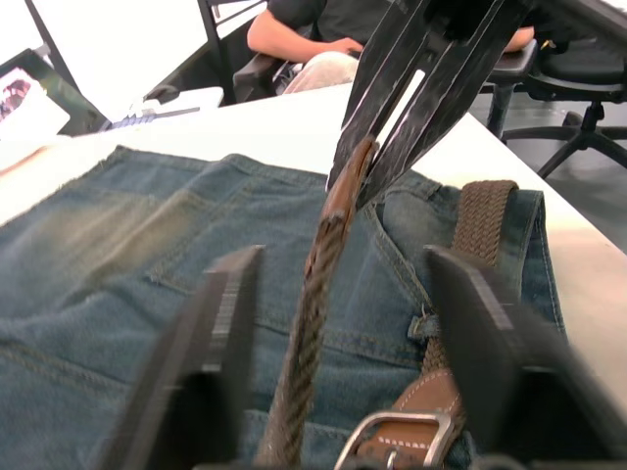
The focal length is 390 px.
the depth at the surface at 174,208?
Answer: 34.9 centimeters.
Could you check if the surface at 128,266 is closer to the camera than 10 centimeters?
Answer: No.
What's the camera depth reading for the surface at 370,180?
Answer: 10.6 centimeters.
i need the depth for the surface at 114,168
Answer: 44.4 centimeters.
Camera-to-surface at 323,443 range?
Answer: 17.4 centimeters.
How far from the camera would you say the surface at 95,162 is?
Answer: 47.8 centimeters.
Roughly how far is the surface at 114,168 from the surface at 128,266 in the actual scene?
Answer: 20.1 centimeters.
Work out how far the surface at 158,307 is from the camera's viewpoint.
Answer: 25.7 centimeters.
